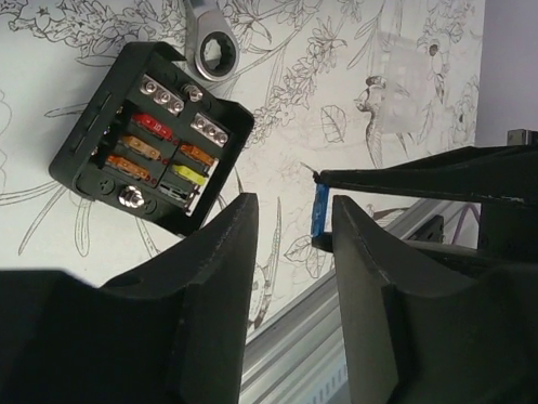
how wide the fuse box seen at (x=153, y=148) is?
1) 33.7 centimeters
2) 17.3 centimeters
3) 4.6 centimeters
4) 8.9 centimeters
4) 8.9 centimeters
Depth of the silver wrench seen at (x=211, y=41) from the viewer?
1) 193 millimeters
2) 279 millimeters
2) 279 millimeters
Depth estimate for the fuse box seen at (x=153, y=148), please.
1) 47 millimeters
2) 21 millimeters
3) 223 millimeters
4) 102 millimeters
3) 223 millimeters
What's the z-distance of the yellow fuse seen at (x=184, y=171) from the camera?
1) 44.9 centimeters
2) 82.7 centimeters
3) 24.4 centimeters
3) 24.4 centimeters
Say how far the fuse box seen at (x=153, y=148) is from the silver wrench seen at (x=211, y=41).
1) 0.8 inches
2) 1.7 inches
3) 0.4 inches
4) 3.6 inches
4) 3.6 inches
